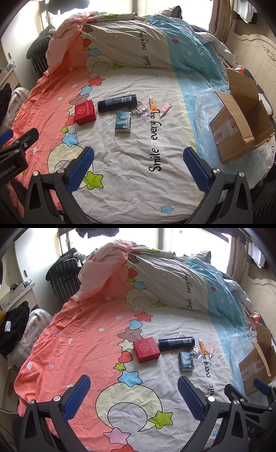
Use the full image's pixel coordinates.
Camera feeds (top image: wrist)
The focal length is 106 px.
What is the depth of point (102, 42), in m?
0.407
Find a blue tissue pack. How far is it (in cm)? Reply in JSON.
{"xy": [123, 121], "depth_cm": 30.8}
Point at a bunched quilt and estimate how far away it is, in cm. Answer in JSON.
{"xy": [121, 38], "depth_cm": 40.3}
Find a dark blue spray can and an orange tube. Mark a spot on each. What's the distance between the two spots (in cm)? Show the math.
Dark blue spray can: pixel (117, 103), depth: about 33.8 cm
Orange tube: pixel (152, 105), depth: about 36.4 cm
Difference across the image: about 11.8 cm
Depth difference = 36.4 - 33.8 = 2.6 cm
Distance = sqrt(difference across the image^2 + depth difference^2) = sqrt(11.8^2 + 2.6^2) = 12.1 cm
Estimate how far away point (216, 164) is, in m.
0.245
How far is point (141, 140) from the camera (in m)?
0.296
